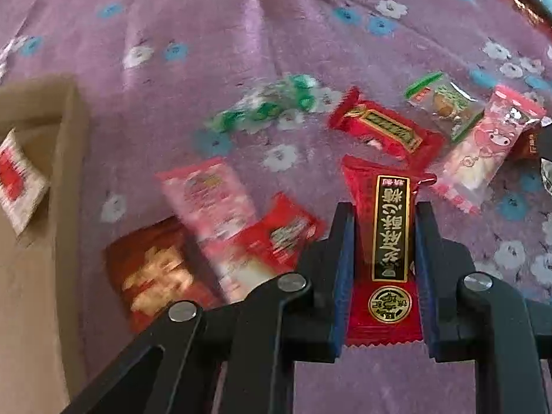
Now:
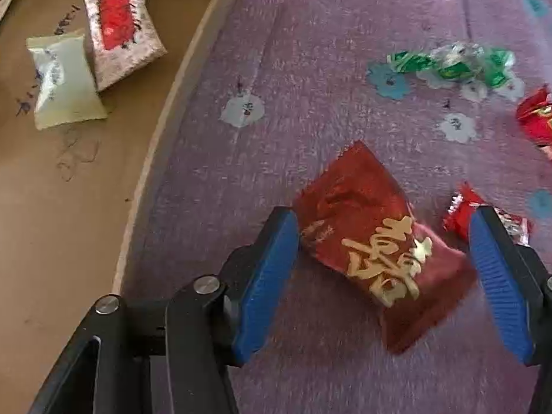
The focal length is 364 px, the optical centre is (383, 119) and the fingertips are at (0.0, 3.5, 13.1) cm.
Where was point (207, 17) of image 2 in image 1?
[59, 154]
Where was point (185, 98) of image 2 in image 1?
[74, 215]
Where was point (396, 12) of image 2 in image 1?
[210, 82]
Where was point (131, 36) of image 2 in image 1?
[24, 184]
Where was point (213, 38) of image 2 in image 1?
[78, 162]
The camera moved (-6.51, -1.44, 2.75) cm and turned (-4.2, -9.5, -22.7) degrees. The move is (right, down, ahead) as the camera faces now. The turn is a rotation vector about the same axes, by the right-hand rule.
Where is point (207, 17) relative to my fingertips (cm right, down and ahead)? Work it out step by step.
In image 1: (59, 154)
Lens distortion: too large to triangulate
Estimated depth ≈ 12.6 cm
Right of the camera ≈ -6.9 cm
Down from the camera ≈ -4.0 cm
Offset = (right, down, depth) - fingertips = (-6.9, -4.0, 12.6) - (0.0, 3.5, 13.1) = (-6.9, -7.5, -0.5) cm
Would closing now pinch that exact spot? no
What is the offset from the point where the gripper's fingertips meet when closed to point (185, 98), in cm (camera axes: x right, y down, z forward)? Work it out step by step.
In image 1: (74, 215)
Lens distortion: too large to triangulate
Estimated depth ≈ 13.3 cm
Right of the camera ≈ -8.1 cm
Down from the camera ≈ -0.9 cm
Offset = (right, down, depth) - fingertips = (-8.1, -0.9, 13.3) - (0.0, 3.5, 13.1) = (-8.1, -4.4, 0.2) cm
Would closing now pinch that exact spot? no
